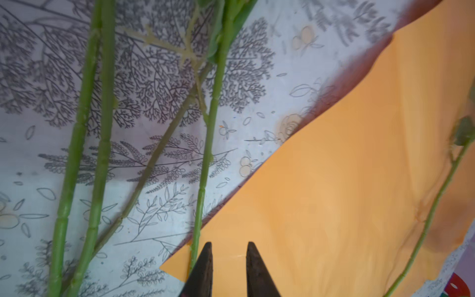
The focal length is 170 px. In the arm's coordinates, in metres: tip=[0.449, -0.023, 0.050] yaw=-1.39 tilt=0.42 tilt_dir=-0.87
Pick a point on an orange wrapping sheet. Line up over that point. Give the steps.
Orange wrapping sheet: at (330, 208)
Going straight down, the gripper lands at: (209, 210)
Offset right in the image ≈ 0.141 m
Offset up in the image ≈ -0.031 m
Image right, in the arm's axes = (cos(yaw), sin(yaw)) = (cos(-1.39), sin(-1.39)) = (0.180, -0.984)
Image up, in the arm's axes = (-sin(yaw), cos(yaw)) = (0.984, 0.180)
Move = offset right × image right + offset up × image up = 0.141 × (0.180, -0.984) + (-0.031) × (0.984, 0.180) = (-0.005, -0.144) m
Goal = tip + move = (0.449, -0.023) + (-0.005, -0.144) = (0.444, -0.167) m
Length of the move = √((-0.005)² + (-0.144)²) = 0.144 m
Lined up before the move (within 0.02 m)? 0.144 ≥ 0.02, so no
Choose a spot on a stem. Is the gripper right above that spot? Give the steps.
Stem: at (80, 129)
Going straight down, the gripper lands at: (209, 210)
Offset right in the image ≈ -0.070 m
Offset up in the image ≈ 0.064 m
Image right, in the arm's axes = (cos(yaw), sin(yaw)) = (cos(-1.39), sin(-1.39)) = (0.180, -0.984)
Image up, in the arm's axes = (-sin(yaw), cos(yaw)) = (0.984, 0.180)
Move = offset right × image right + offset up × image up = -0.070 × (0.180, -0.984) + 0.064 × (0.984, 0.180) = (0.050, 0.080) m
Goal = tip + move = (0.449, -0.023) + (0.050, 0.080) = (0.499, 0.057) m
Length of the move = √(0.050² + 0.080²) = 0.094 m
Lined up (within 0.02 m)? 0.094 ≥ 0.02, so no
